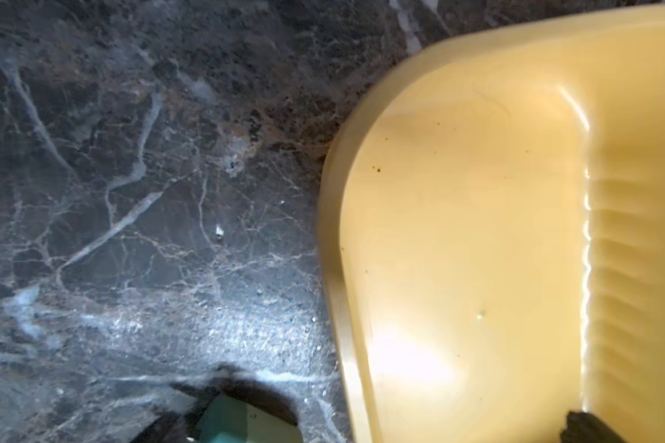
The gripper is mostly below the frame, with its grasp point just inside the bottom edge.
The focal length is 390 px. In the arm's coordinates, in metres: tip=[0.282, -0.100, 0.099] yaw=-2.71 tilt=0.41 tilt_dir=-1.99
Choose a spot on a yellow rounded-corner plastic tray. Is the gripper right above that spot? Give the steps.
Yellow rounded-corner plastic tray: pixel (536, 183)
Where the gripper would land: (349, 383)
Error right in the picture ~ 0.112 m
Error up in the picture ~ 0.043 m
Picture right, in the arm's axes = (cos(yaw), sin(yaw)) = (cos(-2.71), sin(-2.71)) = (-0.908, -0.418)
Picture up, in the arm's axes = (-sin(yaw), cos(yaw)) = (0.418, -0.908)
Move = error right * picture right + error up * picture up = 0.112 * (-0.908, -0.418) + 0.043 * (0.418, -0.908) = (-0.084, -0.086) m
New position = tip + move = (0.282, -0.100) + (-0.084, -0.086) = (0.198, -0.186) m
Distance to move = sqrt((-0.084)**2 + (-0.086)**2) = 0.120 m
Lined up (within 0.02 m)? 0.120 >= 0.02, so no
